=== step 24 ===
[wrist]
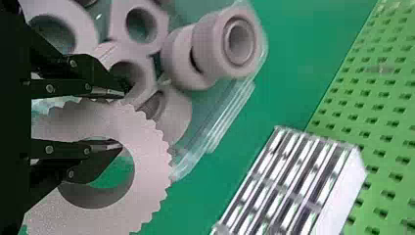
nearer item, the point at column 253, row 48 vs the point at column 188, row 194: point at column 253, row 48
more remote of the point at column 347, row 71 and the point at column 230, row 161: point at column 347, row 71
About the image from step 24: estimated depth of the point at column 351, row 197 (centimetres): 51
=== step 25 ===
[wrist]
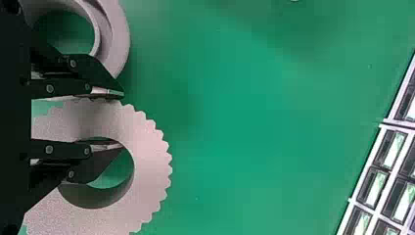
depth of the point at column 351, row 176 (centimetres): 41
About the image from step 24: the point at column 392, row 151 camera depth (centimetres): 55
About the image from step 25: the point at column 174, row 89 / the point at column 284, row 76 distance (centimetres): 16
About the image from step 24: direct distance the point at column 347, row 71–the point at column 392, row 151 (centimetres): 34
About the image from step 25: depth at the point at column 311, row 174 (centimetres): 36
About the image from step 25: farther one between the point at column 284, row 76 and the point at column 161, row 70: point at column 284, row 76
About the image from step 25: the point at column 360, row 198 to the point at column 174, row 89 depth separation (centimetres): 16
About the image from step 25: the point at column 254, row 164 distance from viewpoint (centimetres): 30
